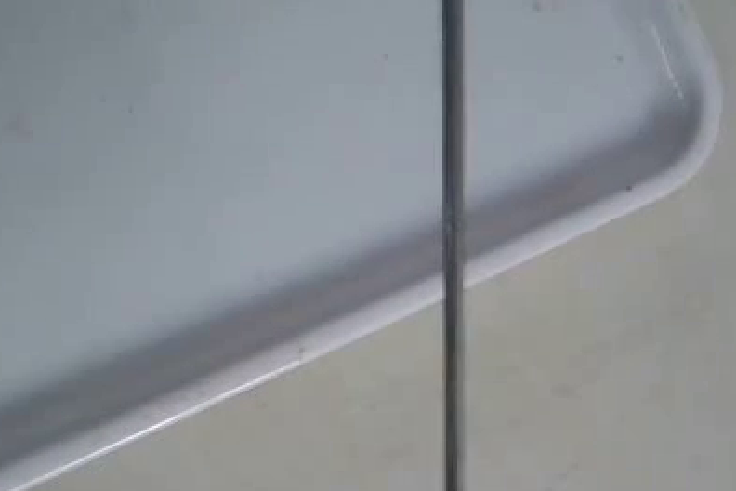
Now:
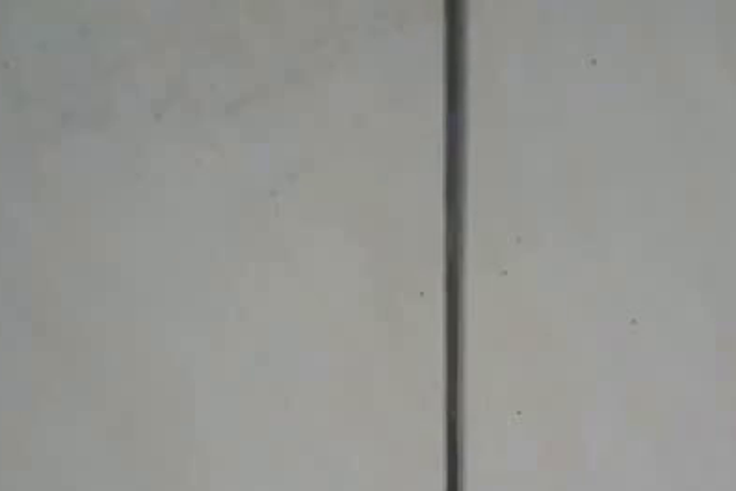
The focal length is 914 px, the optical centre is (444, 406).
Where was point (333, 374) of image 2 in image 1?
out of view
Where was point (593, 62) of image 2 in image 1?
out of view
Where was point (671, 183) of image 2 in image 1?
out of view
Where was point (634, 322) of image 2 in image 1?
out of view
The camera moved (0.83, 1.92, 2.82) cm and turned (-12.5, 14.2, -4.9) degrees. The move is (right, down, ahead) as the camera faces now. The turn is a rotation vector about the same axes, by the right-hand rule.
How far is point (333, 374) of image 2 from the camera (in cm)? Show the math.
In image 1: out of view, so can't triangulate
Depth by eye ~ 23.6 cm
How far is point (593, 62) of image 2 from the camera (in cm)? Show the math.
In image 1: out of view, so can't triangulate
Depth by eye ~ 26.4 cm
